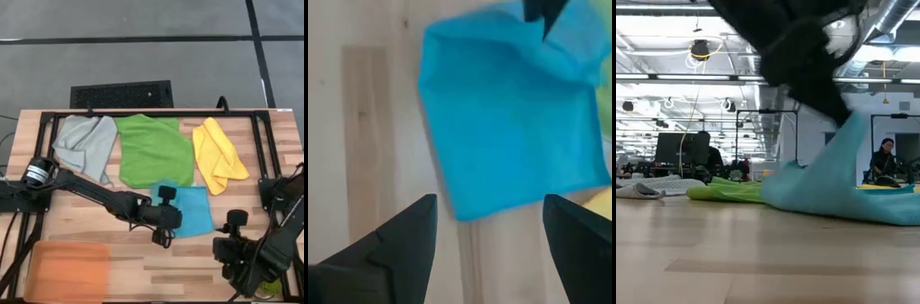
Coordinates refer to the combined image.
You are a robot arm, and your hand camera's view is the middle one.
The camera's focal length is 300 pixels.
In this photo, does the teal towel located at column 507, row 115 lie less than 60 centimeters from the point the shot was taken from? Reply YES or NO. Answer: YES
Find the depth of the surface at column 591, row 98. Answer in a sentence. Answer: Along the camera's viewing axis, the surface at column 591, row 98 is 33.0 centimeters out.
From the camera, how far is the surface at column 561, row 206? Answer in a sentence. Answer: Relative to the camera, the surface at column 561, row 206 sits at a depth of 9.1 centimeters.
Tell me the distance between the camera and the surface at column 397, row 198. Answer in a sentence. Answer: The camera sees the surface at column 397, row 198 at a depth of 24.8 centimeters.
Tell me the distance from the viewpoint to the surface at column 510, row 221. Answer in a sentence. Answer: Seen from the camera, the surface at column 510, row 221 lies at a depth of 28.3 centimeters.
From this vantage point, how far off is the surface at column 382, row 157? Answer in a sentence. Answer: The distance from the camera to the surface at column 382, row 157 comes out to 24.7 centimeters.
